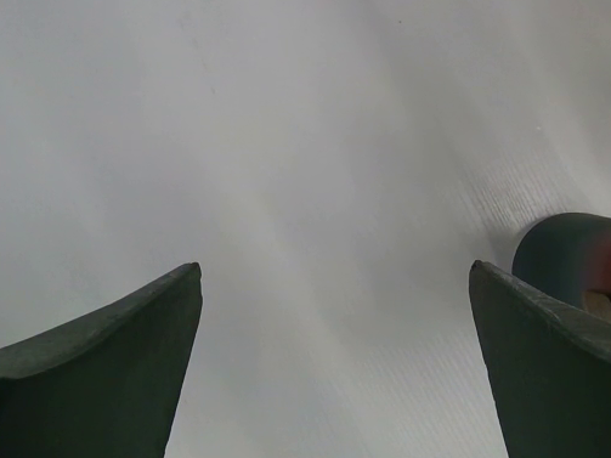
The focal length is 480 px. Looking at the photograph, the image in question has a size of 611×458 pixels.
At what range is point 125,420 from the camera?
0.10 meters

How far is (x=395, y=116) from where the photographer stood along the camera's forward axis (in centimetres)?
34.0

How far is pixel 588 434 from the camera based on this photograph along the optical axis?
0.253 feet

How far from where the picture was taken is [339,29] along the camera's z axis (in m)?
0.34

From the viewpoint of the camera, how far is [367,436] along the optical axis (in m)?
0.33

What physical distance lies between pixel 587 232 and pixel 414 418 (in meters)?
0.17

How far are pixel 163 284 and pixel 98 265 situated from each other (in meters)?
0.24

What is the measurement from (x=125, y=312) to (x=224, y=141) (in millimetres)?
251

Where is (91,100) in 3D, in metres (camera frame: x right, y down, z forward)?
(-0.152, -0.092, 0.347)

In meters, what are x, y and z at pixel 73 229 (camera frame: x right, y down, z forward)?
(-0.161, 0.000, 0.342)

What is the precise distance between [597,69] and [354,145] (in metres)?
0.19

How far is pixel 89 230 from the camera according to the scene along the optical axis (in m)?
0.34

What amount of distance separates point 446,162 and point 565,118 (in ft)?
0.32

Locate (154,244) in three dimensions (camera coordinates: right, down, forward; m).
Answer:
(-0.104, 0.011, 0.340)

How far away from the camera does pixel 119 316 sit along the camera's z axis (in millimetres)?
104

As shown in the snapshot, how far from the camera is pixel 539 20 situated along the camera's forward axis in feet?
1.12

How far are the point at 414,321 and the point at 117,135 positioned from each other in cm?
24.9

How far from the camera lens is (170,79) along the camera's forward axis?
346 millimetres
